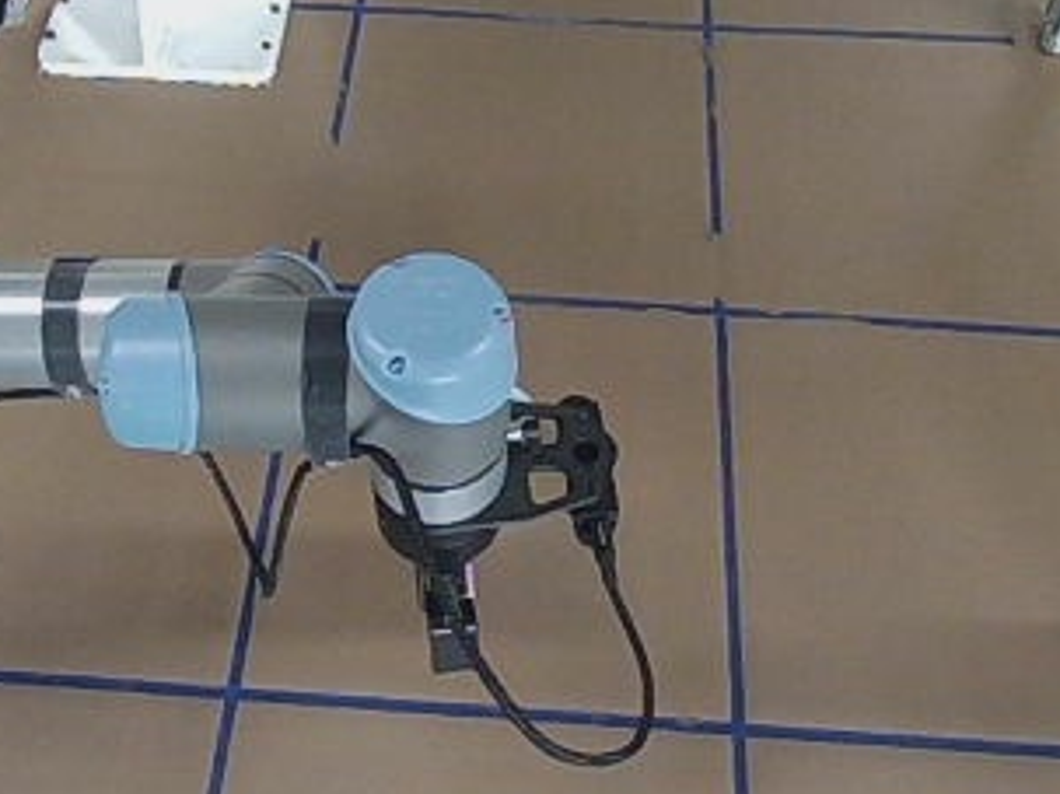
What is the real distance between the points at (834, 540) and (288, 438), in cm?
64.3
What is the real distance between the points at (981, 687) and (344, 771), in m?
0.507
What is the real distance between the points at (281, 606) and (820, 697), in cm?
43.9
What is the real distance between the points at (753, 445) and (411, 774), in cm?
41.5
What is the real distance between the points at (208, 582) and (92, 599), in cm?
9.5
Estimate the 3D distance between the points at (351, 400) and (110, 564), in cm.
57.7
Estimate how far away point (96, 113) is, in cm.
139.0
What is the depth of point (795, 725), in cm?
100.9
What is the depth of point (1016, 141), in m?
1.365
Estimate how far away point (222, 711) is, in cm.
101.5
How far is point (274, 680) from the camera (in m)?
1.032
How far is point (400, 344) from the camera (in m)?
0.572
